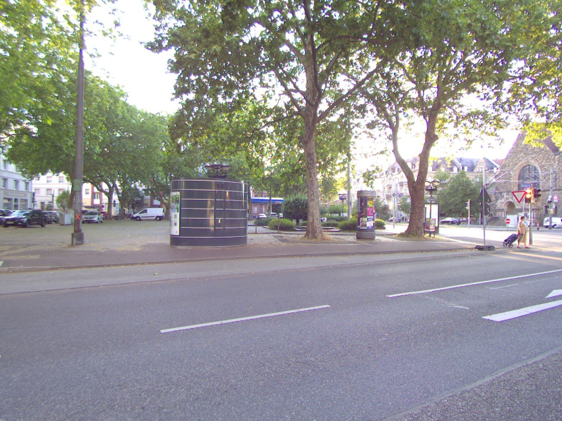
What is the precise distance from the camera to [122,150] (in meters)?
38.3

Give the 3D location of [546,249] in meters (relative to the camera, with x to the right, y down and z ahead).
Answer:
(11.80, 1.67, 16.75)

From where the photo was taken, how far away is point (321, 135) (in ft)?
97.3

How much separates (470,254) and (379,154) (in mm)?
18942

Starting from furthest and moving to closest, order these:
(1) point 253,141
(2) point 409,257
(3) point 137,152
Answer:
(3) point 137,152
(1) point 253,141
(2) point 409,257

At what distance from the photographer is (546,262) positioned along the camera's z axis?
470 inches

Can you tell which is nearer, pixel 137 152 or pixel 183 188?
pixel 183 188

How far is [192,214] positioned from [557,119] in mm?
23554

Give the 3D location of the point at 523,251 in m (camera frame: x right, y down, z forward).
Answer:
(10.22, 1.67, 15.81)

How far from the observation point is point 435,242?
1819cm

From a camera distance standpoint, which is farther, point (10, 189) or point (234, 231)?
point (10, 189)

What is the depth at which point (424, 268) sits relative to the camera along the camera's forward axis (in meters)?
10.5

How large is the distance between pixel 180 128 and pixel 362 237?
1229 cm

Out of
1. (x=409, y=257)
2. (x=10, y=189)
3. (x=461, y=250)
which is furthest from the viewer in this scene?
(x=10, y=189)

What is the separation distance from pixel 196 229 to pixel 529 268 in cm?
1112

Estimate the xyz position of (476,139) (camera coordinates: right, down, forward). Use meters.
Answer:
(14.40, -5.02, 27.46)

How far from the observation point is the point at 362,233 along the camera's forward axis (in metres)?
21.5

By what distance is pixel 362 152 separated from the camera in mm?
32347

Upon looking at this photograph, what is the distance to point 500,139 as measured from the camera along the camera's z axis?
82.2 feet

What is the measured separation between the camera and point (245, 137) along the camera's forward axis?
23.7m

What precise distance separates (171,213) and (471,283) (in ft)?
35.5

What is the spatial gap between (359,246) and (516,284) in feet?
26.7

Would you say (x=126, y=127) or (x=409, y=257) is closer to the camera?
(x=409, y=257)
